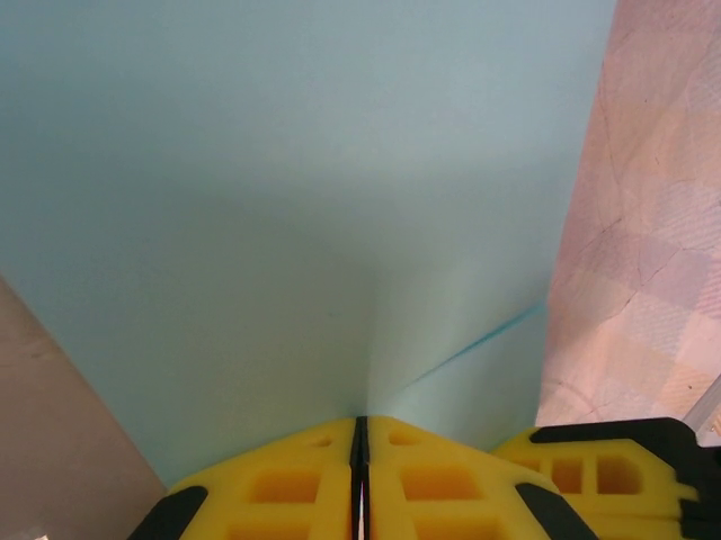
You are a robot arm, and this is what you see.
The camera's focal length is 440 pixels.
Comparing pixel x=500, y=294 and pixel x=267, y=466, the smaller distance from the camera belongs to pixel x=267, y=466.
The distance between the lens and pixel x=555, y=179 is one hundred two millimetres.
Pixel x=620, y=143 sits one hundred twenty millimetres from the camera.
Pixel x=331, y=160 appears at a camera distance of sixty-one millimetres.
